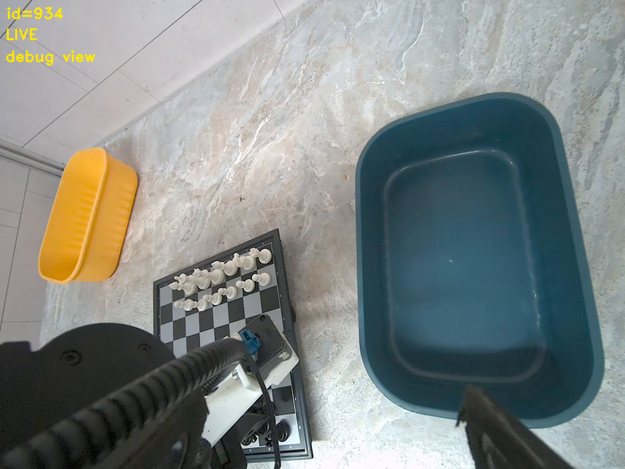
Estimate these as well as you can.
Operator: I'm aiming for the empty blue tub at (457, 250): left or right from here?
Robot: right
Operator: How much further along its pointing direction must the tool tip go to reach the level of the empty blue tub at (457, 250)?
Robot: about 7.2 inches
